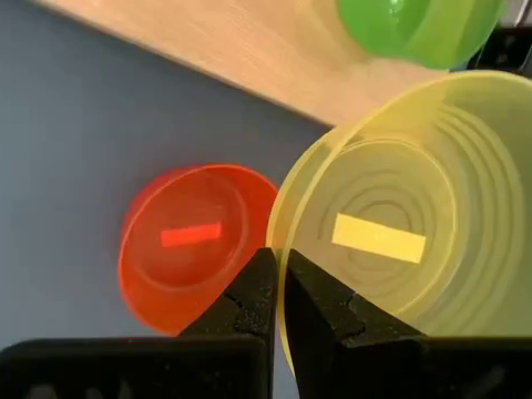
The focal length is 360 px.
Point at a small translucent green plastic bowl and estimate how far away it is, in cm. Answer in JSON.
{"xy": [430, 32], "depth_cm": 24.2}
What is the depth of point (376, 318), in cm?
6.4
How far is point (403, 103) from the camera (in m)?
0.119
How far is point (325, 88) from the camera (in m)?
0.236
